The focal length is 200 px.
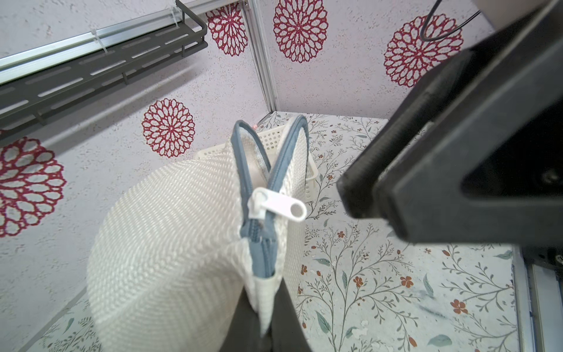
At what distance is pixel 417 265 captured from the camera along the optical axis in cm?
34.0

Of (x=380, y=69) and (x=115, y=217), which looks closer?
(x=115, y=217)

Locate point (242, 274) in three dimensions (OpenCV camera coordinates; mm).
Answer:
(-9, 35, 73)

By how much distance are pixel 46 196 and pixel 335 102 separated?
0.87 m

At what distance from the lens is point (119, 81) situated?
0.40 metres

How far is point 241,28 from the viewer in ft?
2.37

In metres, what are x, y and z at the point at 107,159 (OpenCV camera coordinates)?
(-0.407, -0.035, 0.503)

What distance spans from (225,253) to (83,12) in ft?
1.94

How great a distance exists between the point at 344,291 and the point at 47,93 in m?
0.59

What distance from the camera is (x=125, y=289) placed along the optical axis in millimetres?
108

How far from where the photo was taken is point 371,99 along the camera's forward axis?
67.9 cm

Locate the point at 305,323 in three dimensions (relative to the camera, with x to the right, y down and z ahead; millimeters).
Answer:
(61, 228, 320)

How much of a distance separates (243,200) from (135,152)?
586 millimetres

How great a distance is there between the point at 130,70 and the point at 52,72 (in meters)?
0.12

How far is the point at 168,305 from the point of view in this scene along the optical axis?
3.99 inches

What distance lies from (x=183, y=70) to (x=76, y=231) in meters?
0.49

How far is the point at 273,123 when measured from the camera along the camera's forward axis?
2.701ft

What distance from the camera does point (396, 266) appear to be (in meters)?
0.35

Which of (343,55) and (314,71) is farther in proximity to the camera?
(314,71)

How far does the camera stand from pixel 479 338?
265 millimetres

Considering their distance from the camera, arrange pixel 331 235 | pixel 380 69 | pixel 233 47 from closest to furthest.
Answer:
1. pixel 331 235
2. pixel 380 69
3. pixel 233 47

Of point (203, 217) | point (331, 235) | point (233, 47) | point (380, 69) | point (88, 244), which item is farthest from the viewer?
point (233, 47)
